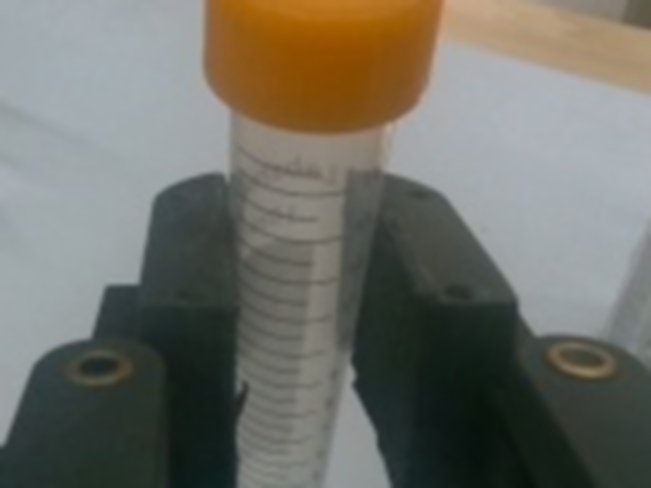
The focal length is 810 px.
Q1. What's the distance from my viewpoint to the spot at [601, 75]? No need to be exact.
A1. 426 millimetres or so.

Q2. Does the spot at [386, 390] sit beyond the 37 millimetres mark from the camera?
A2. yes

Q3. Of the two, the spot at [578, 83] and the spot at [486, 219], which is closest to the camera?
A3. The spot at [486, 219] is nearer.

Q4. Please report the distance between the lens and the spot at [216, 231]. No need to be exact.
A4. About 85 millimetres from the camera.

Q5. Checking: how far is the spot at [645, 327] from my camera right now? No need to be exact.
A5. Close to 178 millimetres.

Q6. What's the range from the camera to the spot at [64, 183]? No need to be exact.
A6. About 323 millimetres from the camera.

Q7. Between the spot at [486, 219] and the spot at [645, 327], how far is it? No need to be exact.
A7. That's roughly 137 millimetres.

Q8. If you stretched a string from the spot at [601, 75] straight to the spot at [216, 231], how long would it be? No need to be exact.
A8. The distance is about 382 millimetres.

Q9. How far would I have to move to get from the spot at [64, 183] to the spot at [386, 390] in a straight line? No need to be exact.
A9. Roughly 265 millimetres in a straight line.

